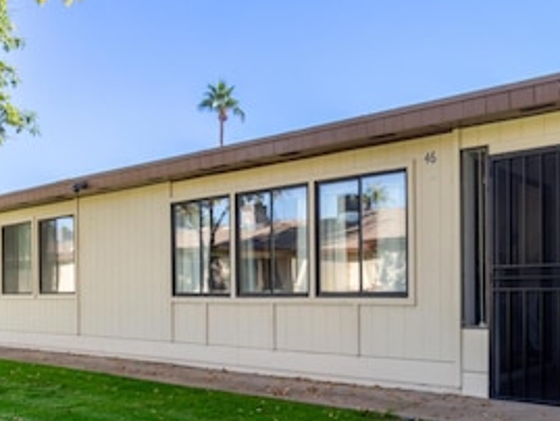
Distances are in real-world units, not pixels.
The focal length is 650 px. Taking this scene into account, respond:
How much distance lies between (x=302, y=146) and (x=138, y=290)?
14.1 feet

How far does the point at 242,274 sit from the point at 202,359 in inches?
57.5

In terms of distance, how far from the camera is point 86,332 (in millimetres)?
11699

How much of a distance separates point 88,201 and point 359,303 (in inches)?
241

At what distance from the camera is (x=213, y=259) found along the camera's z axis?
9504 millimetres

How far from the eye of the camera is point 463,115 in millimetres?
6094

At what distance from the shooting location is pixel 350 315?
7484mm

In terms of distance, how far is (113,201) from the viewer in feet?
37.2

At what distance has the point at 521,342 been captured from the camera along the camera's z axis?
5742 mm

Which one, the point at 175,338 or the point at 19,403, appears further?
the point at 175,338

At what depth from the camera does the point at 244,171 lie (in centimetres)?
906

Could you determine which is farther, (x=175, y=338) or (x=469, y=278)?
(x=175, y=338)

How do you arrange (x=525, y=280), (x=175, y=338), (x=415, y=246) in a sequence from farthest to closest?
1. (x=175, y=338)
2. (x=415, y=246)
3. (x=525, y=280)

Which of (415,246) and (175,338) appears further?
(175,338)

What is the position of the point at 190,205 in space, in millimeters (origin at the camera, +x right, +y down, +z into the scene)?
(-1218, -36, 9938)

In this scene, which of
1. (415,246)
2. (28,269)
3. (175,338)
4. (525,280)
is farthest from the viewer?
(28,269)

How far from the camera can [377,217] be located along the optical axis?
289 inches

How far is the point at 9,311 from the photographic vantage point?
13.8 m

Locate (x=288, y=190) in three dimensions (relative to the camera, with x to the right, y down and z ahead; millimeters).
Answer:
(144, -231, 8429)

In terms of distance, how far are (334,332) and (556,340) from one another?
289 cm

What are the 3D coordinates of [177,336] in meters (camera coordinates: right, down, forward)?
(-1.45, 1.88, 9.93)

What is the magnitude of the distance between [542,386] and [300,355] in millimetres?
3306

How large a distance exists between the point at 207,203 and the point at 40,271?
4.83 metres
